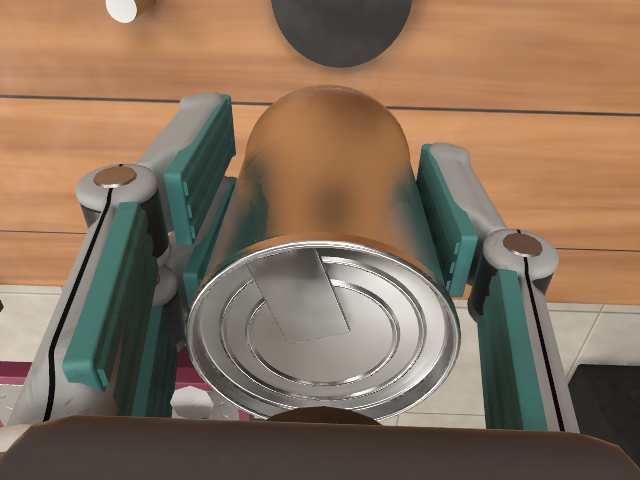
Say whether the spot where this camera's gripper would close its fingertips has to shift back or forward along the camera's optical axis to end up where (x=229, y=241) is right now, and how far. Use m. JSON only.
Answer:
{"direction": "back", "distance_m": 0.035}

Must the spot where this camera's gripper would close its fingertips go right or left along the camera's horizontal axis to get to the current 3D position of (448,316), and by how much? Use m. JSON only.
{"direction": "right", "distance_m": 0.024}

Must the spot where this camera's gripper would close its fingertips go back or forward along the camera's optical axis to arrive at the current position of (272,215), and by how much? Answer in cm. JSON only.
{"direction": "back", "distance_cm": 3.7}

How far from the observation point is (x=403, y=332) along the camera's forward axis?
0.102 m

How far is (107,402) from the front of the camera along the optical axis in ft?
0.198

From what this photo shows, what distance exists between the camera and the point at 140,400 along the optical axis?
0.083m

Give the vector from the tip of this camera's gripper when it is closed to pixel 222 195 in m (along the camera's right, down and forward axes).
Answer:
(-0.030, -0.001, 0.007)

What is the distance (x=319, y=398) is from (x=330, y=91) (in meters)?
0.091

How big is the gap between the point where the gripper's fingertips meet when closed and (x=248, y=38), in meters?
0.282

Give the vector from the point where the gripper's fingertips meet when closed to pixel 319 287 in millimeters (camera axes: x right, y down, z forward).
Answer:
(-2, 21, -40)

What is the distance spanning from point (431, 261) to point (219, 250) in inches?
1.73

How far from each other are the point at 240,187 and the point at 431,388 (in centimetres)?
6.6

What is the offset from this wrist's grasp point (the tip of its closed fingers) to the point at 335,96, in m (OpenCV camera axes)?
(0.003, -0.032, 0.013)

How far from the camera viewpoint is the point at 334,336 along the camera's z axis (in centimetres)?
10.3

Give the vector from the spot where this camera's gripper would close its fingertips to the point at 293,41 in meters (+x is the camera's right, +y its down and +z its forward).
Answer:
(-0.021, -0.135, 0.221)

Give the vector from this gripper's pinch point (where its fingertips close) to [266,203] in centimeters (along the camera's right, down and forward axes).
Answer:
(-1.3, 0.5, -3.2)

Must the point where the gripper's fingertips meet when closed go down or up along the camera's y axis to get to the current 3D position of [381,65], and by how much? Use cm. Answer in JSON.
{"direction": "up", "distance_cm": 12.6}

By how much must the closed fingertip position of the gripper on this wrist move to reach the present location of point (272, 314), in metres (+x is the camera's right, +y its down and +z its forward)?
(-0.011, 0.027, -0.036)

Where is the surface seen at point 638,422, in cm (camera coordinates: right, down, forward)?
(103.2, 59.1, 154.2)

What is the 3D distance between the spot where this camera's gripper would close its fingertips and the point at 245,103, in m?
0.292
